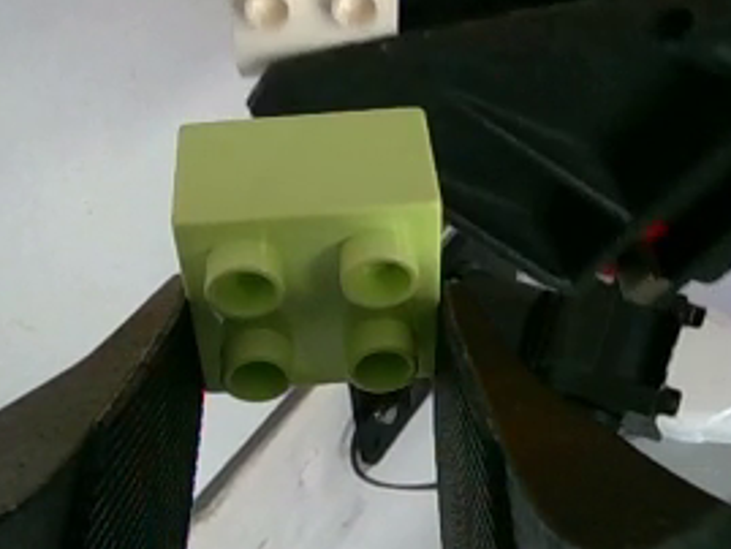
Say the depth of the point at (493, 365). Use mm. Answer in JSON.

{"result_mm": 113}

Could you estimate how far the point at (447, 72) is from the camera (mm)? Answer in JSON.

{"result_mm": 197}

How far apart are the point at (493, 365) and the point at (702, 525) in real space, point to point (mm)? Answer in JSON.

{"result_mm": 70}

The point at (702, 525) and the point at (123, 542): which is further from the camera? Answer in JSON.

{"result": "point at (123, 542)"}

